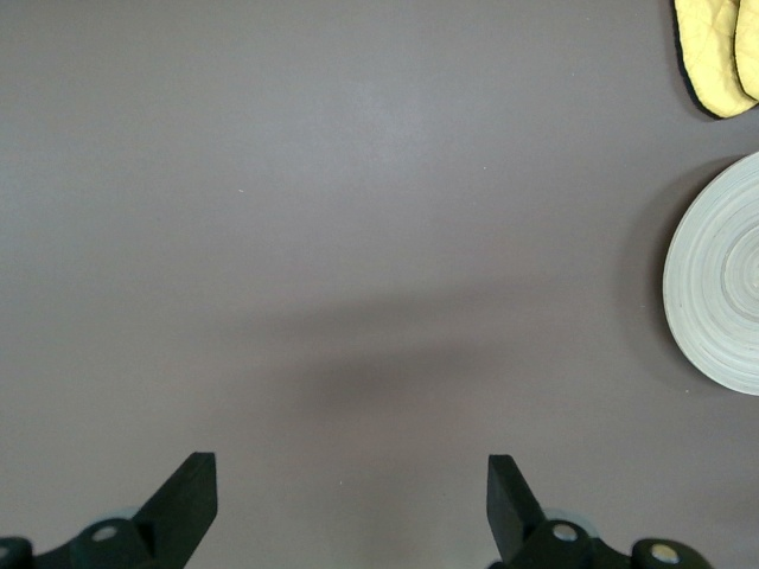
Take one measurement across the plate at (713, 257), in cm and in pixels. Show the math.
Real size ~ 22.9 cm
Edges: (710, 183), (710, 377)
Apparent size = 377 - 183 = 194 px
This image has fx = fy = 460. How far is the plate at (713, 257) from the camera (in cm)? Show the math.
Depth = focal length * real size / apparent size = 460 * 22.9 / 194 = 54.3 cm
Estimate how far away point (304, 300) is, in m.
0.545
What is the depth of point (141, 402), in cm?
57.3
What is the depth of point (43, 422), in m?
0.578
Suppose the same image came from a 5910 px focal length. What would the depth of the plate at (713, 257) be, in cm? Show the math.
Depth = focal length * real size / apparent size = 5910 * 22.9 / 194 = 697.6 cm
